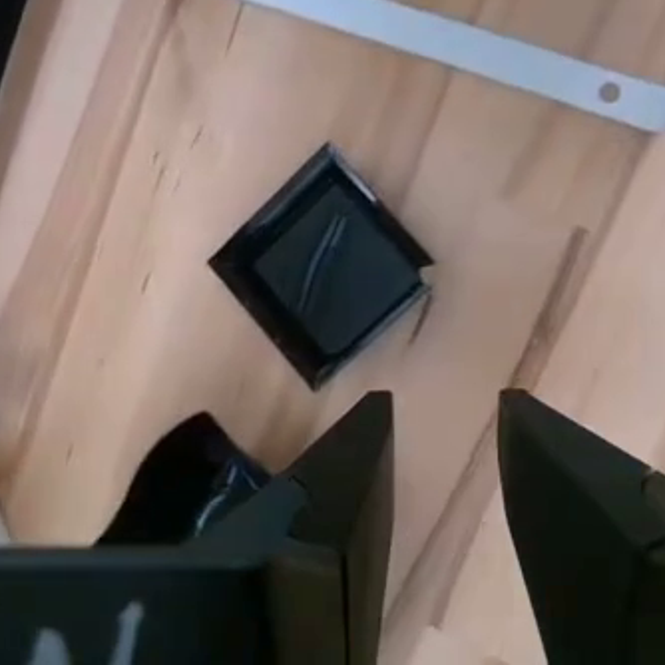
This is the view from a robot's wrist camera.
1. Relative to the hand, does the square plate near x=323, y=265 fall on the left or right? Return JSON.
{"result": "left"}
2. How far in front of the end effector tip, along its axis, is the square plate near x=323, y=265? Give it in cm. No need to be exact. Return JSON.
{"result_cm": 13}
